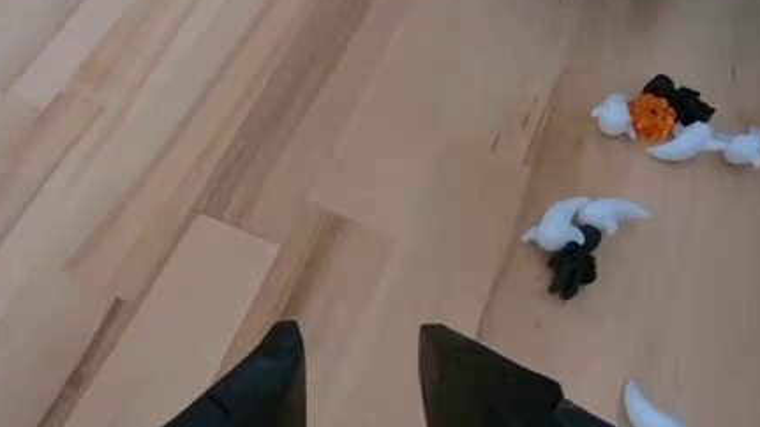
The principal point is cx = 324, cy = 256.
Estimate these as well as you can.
Using a camera-centered coordinate system with x right, y down, z forward, where is the black spider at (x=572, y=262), in cm?
(11.0, 0.3, 25.2)
where's the white ghost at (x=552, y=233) relative to the fingertips? xyz in cm, axes x right, y down, z forward
(9.3, -2.9, 14.8)
